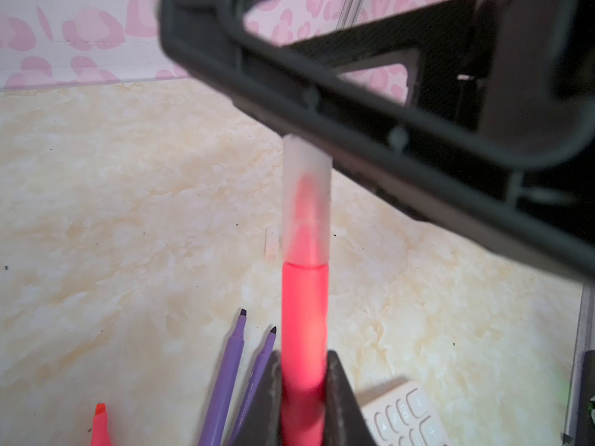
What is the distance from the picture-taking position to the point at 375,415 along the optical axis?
0.695 ft

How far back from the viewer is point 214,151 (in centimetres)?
37.3

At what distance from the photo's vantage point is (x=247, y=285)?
0.883ft

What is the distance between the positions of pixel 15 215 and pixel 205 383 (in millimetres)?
239

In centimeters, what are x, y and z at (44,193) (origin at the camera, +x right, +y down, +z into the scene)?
(-26.5, -3.0, 26.6)

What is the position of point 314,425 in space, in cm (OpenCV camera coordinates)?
(0.4, 4.9, 6.5)

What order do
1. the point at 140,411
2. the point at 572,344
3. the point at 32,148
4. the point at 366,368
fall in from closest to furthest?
the point at 140,411 → the point at 366,368 → the point at 32,148 → the point at 572,344

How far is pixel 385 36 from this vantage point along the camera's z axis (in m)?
0.080

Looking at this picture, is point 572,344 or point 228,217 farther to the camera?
point 572,344

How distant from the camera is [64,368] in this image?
19.2cm

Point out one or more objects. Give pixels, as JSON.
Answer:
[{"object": "clear cap", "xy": [306, 193]}]

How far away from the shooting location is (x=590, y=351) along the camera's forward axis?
35.3cm

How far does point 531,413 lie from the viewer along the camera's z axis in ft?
0.906

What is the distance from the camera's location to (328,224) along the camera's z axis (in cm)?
7.3

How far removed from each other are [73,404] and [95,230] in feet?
0.478

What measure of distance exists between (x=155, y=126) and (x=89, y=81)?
5.53 inches

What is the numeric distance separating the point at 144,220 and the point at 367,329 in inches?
10.73

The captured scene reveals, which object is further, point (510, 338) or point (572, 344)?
point (572, 344)
